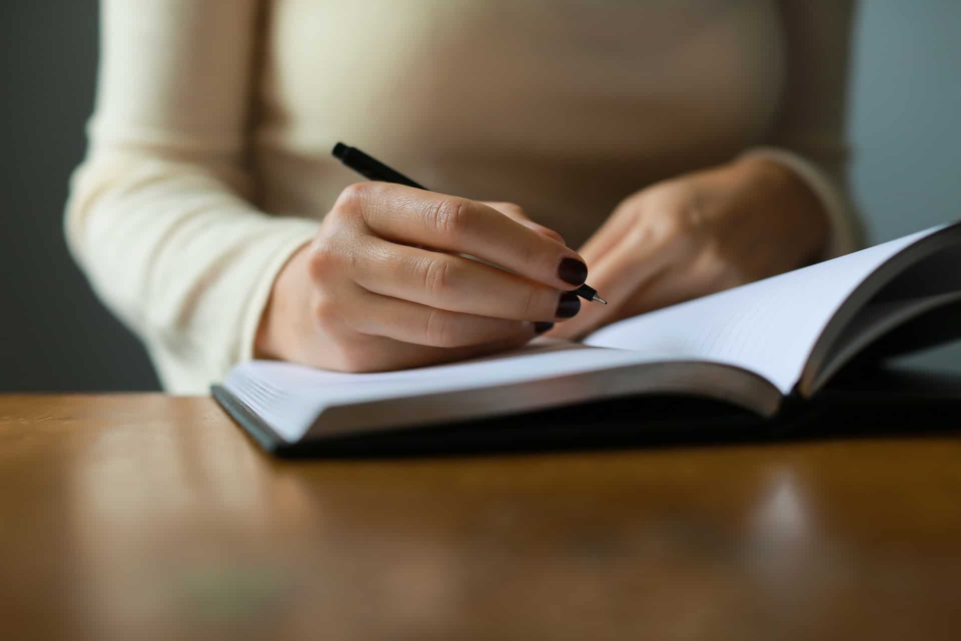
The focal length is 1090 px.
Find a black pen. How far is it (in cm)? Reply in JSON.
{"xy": [401, 179], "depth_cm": 36.8}
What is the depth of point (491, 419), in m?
0.272
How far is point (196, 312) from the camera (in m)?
0.458
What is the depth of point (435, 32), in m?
0.529
